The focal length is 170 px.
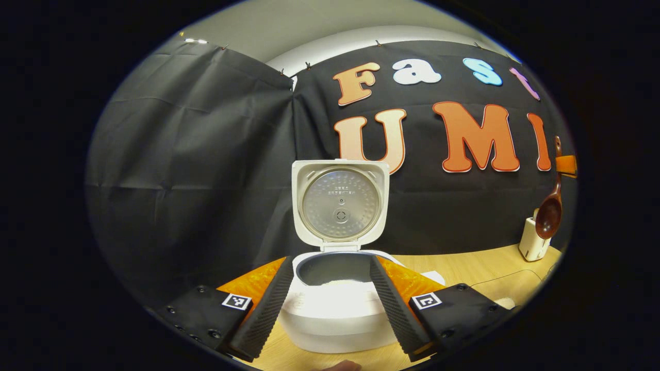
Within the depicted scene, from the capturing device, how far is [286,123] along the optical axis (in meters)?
0.928

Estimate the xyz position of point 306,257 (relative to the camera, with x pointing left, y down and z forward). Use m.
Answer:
(0.052, 0.187, 0.349)

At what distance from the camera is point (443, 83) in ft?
1.461

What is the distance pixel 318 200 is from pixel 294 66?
4.259 feet

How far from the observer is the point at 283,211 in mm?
782

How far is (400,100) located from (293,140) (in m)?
0.654

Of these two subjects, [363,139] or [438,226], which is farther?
[363,139]

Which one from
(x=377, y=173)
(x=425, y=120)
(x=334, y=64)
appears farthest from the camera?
(x=334, y=64)

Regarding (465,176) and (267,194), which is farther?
(267,194)

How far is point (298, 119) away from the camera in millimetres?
930

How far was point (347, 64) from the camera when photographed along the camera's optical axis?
729 mm

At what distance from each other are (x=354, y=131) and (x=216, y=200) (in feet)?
2.244

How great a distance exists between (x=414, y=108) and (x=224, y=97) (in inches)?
35.01

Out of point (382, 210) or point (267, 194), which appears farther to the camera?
point (267, 194)

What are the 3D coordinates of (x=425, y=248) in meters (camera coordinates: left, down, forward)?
(-0.414, 0.299, 0.572)

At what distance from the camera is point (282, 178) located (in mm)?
841

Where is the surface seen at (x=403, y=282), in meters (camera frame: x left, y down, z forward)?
(-0.053, 0.077, 0.090)

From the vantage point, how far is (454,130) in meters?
0.452

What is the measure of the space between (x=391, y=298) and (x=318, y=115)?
945 millimetres

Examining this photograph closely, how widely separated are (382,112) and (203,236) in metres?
0.937

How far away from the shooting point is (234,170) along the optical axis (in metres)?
0.635

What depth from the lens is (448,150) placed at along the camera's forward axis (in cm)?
48.1

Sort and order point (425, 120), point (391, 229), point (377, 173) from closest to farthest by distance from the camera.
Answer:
point (377, 173)
point (425, 120)
point (391, 229)
